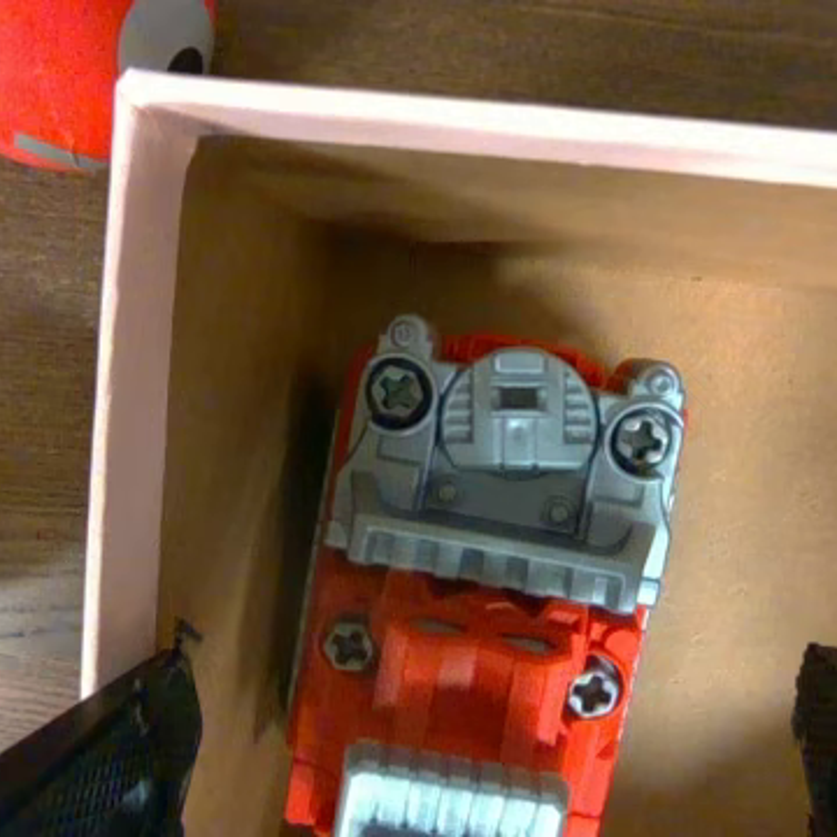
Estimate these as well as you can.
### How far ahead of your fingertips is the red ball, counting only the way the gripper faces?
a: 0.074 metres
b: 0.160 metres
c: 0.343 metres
a

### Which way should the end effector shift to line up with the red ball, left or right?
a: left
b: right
a

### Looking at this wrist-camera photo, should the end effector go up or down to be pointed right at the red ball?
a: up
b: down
a

